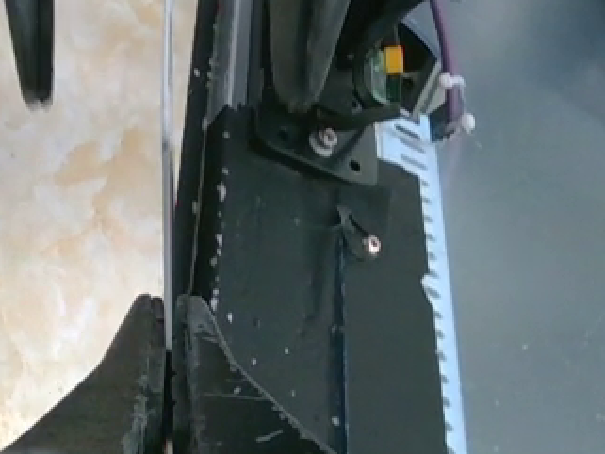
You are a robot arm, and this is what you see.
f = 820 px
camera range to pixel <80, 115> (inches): 12.7
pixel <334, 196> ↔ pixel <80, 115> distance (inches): 5.0
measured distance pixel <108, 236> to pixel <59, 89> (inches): 2.7
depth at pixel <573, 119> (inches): 22.5
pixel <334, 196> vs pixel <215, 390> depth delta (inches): 11.4
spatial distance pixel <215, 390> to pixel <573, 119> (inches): 20.4
